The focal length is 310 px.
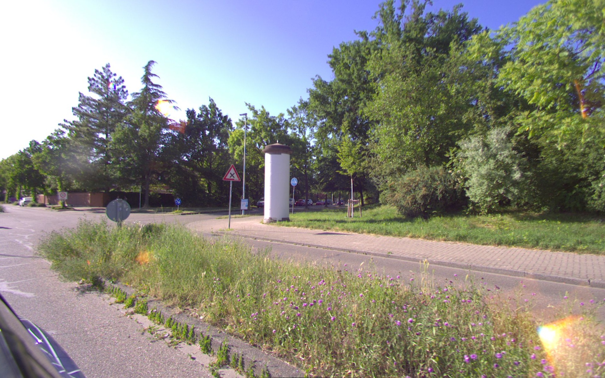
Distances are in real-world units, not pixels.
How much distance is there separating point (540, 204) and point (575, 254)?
186 inches

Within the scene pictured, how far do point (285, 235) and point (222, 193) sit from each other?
39077 mm

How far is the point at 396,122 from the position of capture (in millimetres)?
20662

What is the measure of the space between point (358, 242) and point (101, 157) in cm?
3903

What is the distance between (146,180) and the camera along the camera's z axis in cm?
4483

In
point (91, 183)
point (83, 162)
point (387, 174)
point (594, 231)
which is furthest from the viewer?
point (83, 162)

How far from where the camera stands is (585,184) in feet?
37.8

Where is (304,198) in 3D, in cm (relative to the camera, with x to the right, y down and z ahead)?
(100, 141, 4387)

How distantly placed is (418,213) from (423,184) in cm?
132

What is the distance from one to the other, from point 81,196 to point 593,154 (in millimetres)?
53015

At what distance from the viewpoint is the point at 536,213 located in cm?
1188

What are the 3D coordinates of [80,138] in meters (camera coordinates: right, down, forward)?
(-26.88, -5.95, 38.92)

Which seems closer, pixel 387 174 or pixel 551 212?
pixel 551 212

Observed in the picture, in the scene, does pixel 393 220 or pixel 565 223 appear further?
pixel 393 220

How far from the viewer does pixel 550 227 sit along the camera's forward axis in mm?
10347

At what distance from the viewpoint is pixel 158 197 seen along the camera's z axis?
50.8 metres

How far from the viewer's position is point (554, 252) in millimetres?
8284

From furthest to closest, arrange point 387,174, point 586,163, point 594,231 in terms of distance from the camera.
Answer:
point 387,174 > point 586,163 > point 594,231

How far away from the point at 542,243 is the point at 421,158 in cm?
1176

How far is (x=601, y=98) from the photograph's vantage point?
288 inches

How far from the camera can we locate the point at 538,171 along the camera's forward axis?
1155 cm

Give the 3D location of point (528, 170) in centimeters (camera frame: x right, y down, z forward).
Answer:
(853, -61, 1161)

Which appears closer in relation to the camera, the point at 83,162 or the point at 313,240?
the point at 313,240
